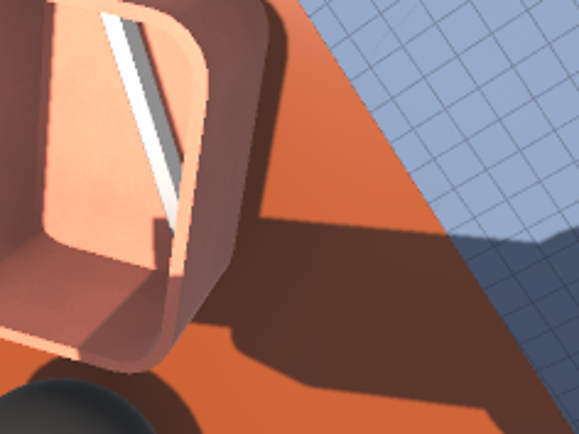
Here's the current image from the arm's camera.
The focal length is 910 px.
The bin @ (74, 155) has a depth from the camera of 26.2 centimetres.
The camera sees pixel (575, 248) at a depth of 24.2 centimetres.
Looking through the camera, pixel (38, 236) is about 26.9 centimetres away.
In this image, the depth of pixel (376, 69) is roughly 23.6 centimetres.
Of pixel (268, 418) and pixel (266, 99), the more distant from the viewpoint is pixel (268, 418).
